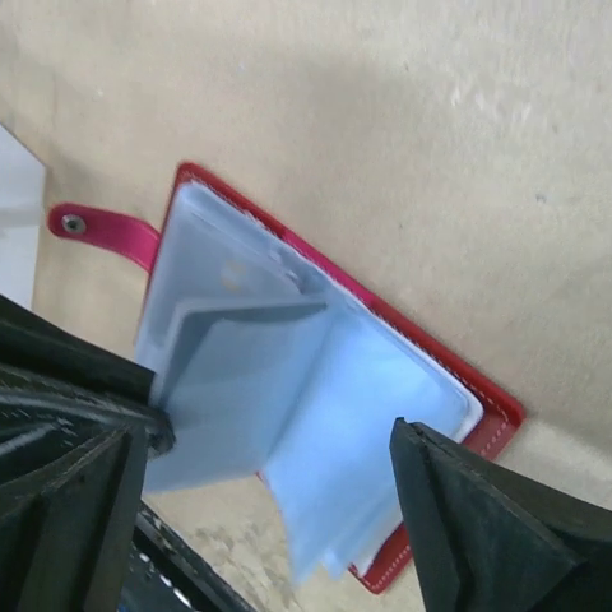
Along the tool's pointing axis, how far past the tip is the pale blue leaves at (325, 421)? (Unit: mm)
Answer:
About 40 millimeters along the axis.
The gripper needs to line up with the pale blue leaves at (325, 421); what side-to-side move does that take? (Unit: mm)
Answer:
21 millimeters right, more or less.
